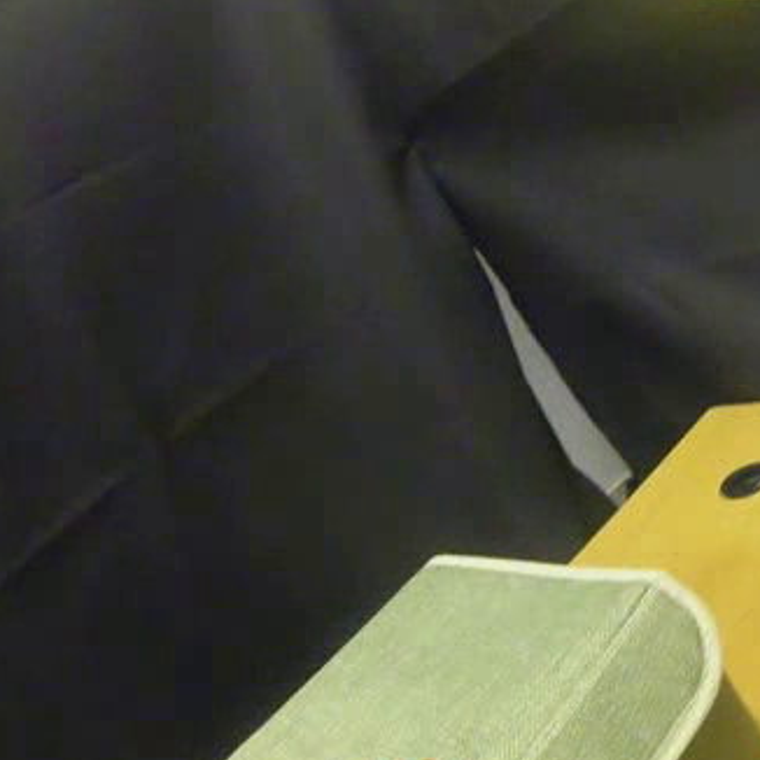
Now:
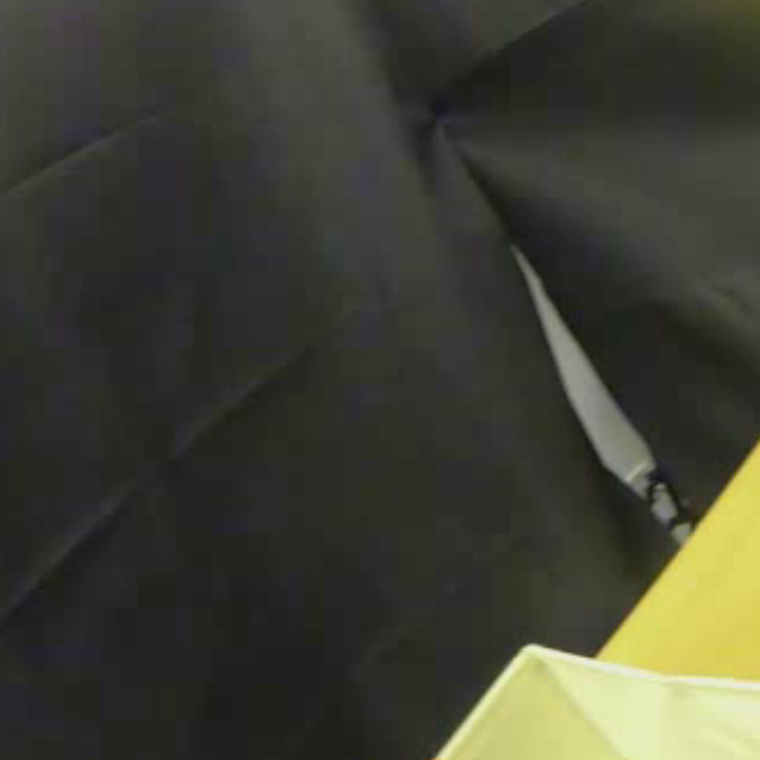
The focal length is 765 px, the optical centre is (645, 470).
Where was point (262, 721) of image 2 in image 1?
[240, 679]
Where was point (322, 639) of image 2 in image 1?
[299, 606]
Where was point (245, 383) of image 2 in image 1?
[235, 373]
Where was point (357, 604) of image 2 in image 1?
[332, 575]
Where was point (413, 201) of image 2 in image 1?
[388, 216]
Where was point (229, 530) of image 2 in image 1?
[217, 502]
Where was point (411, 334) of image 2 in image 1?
[385, 333]
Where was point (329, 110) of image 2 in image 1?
[313, 136]
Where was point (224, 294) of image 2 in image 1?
[218, 296]
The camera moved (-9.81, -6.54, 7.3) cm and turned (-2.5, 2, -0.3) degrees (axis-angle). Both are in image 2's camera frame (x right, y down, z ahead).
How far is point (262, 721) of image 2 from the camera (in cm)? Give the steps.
Match in image 1: (240, 679)
Lens distortion: too large to triangulate
Depth by eye ~ 73.5 cm
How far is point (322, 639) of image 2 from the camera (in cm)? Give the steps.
Match in image 1: (299, 606)
Lens distortion: too large to triangulate
Depth by eye ~ 79.0 cm
